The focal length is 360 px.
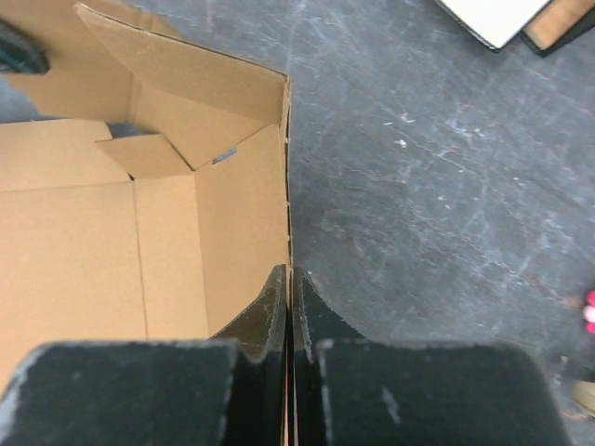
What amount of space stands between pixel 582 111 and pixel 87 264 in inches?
18.92

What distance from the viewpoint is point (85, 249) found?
30.5cm

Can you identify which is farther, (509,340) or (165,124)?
(509,340)

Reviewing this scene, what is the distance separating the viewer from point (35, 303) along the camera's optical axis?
293 mm

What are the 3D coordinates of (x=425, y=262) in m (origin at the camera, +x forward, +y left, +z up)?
(0.350, -0.125, -0.037)

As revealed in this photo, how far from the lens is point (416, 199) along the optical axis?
0.35 meters

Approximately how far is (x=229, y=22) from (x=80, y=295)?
0.28 m

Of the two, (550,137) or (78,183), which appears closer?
(78,183)

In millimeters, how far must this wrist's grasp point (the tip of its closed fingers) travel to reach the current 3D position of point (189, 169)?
204

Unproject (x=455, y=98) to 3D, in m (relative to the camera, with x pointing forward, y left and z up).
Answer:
(0.348, -0.154, 0.121)

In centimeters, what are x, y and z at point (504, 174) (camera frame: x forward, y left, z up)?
(35.1, -20.3, 4.8)

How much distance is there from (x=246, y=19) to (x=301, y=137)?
0.404 ft

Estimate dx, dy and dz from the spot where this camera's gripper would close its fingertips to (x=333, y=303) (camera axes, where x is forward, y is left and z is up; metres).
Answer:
(0.199, -0.038, -0.055)

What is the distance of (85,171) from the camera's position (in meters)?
0.31

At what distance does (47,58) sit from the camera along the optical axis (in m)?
0.17

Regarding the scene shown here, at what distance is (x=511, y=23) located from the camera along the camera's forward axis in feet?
1.02

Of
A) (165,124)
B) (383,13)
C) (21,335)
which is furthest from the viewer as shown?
(383,13)

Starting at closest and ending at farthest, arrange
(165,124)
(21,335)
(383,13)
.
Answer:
(165,124)
(21,335)
(383,13)

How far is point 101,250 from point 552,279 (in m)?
0.42

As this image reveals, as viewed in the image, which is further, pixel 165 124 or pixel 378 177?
pixel 378 177

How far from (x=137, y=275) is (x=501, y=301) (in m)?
0.34

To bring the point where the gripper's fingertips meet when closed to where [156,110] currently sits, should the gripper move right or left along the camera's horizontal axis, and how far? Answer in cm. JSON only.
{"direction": "left", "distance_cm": 9.5}

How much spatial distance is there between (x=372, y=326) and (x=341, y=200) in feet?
0.41

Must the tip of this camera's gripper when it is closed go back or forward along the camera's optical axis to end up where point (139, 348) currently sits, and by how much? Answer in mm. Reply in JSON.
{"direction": "back", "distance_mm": 115}

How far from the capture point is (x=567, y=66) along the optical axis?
0.35 metres

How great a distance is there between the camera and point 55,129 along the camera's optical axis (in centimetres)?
30.5

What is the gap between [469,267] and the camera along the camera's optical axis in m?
0.35
